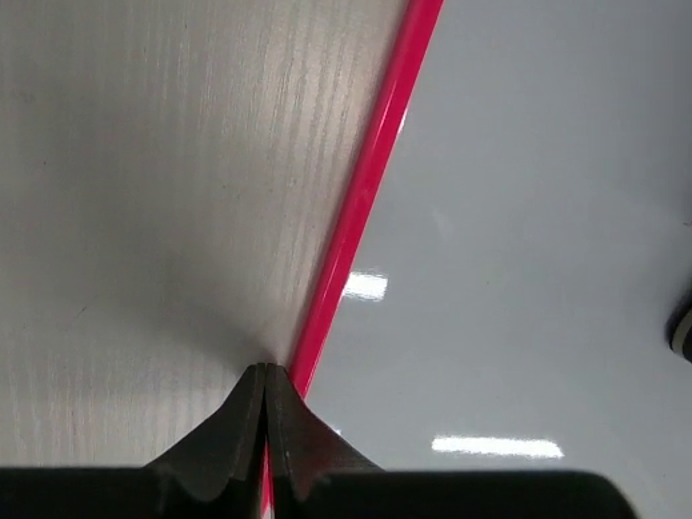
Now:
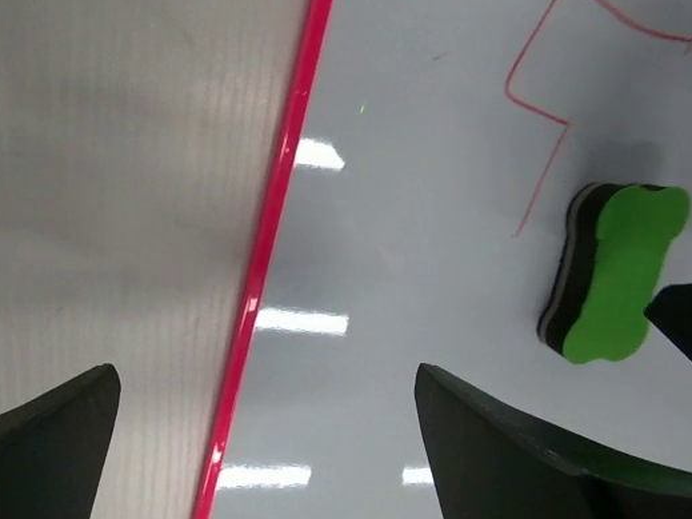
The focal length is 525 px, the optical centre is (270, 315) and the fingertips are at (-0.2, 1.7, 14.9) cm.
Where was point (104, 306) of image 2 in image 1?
[143, 303]
